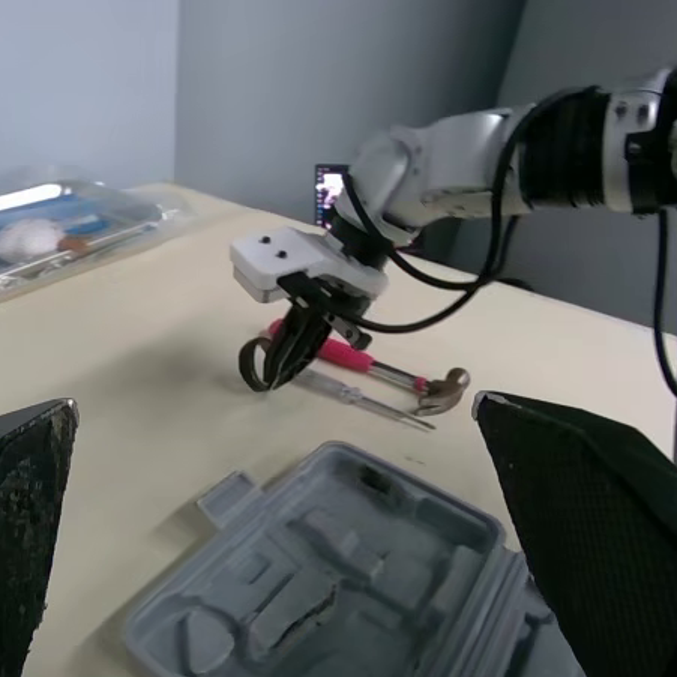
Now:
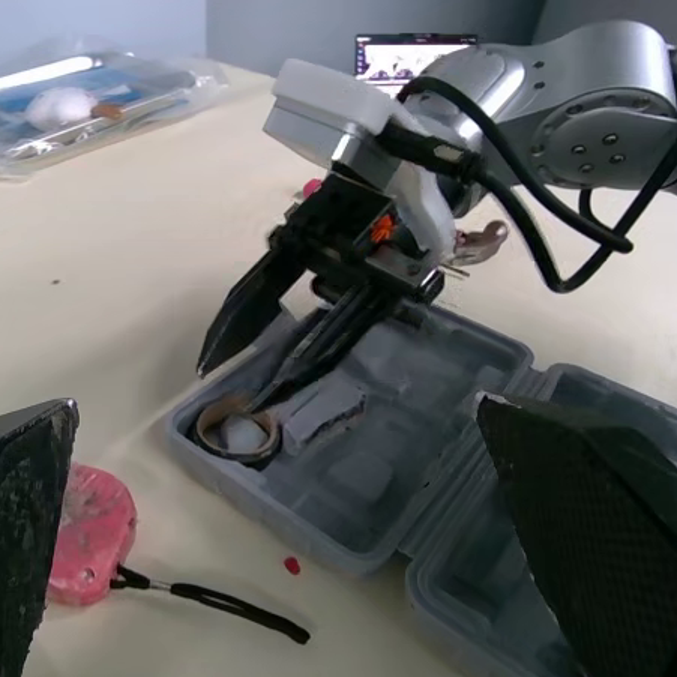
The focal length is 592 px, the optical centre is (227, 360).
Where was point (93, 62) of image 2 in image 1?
[62, 190]
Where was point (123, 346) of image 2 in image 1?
[79, 520]
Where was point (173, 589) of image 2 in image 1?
out of view
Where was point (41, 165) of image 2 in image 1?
[4, 298]
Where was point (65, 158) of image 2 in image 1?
[29, 291]
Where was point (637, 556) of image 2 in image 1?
on the gripper
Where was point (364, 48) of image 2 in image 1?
[323, 176]
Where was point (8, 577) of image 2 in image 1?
on the gripper
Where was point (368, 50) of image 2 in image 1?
[327, 178]
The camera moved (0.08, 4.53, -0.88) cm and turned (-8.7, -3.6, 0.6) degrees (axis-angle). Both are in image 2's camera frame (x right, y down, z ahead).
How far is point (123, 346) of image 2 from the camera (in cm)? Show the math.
Match in image 1: (79, 520)
Lens distortion: small
With the camera's turn undone = (79, 520) rotated by (8.7, 3.6, -0.6) degrees = (123, 426)
Disparity in y = 426 - 346 = 80 px
Pixels from centre = 426 - 360 = 66 px
Depth = (focal length · move down - pixels from centre · move ahead) / disparity = (592 · 4.53 - 66 · (-0.88)) / 80 = (2681.76 - (-58.08)) / 80 = 2739.84 / 80 = 34.2 cm
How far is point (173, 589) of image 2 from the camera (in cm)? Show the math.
Match in image 1: out of view, so can't triangulate
Depth by eye ≈ 21.8 cm
